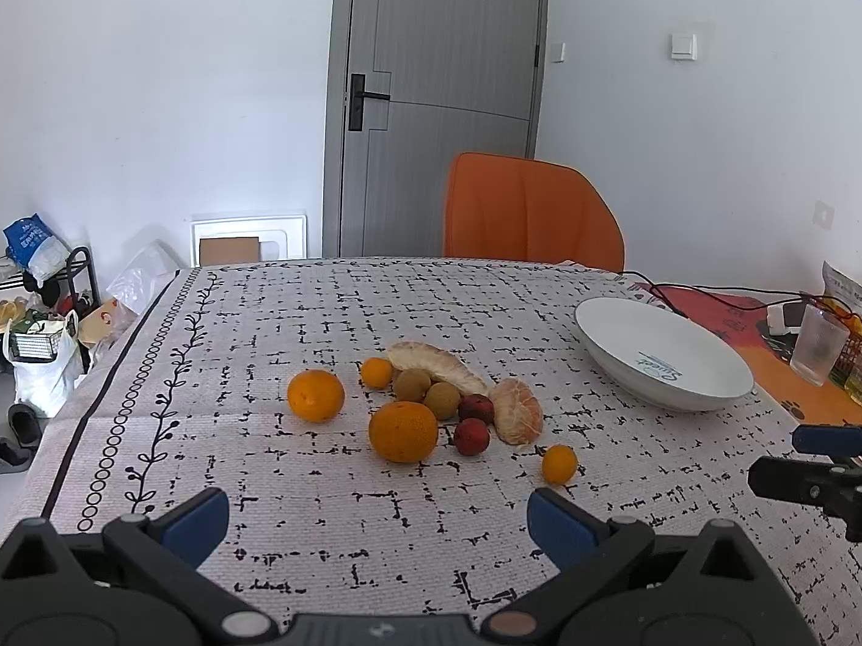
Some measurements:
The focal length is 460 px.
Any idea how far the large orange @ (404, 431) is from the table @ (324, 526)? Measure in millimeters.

74 mm or so.

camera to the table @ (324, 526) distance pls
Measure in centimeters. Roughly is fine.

Its depth is about 24 cm.

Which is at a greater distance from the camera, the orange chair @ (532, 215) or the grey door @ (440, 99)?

The grey door is the farther one.

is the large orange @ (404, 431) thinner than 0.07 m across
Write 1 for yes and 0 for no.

1

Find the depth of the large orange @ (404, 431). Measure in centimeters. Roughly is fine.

The large orange @ (404, 431) sits about 27 cm away.

